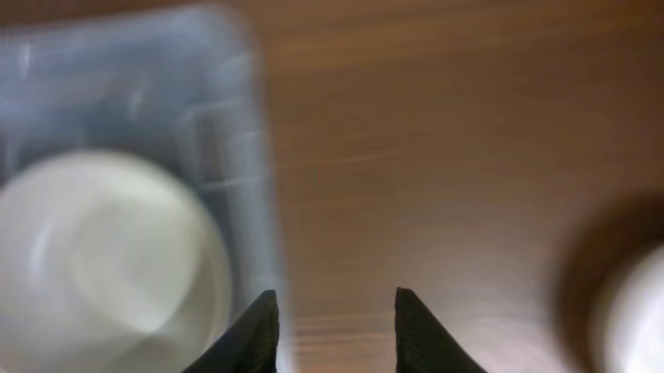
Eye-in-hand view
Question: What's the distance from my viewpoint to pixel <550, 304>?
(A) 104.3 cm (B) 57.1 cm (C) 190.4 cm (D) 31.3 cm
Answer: D

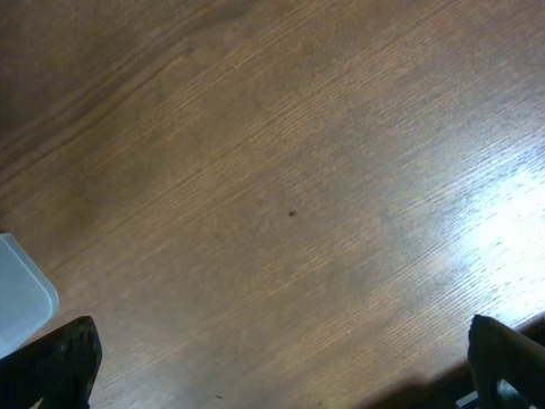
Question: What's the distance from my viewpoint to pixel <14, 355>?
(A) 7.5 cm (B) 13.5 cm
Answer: A

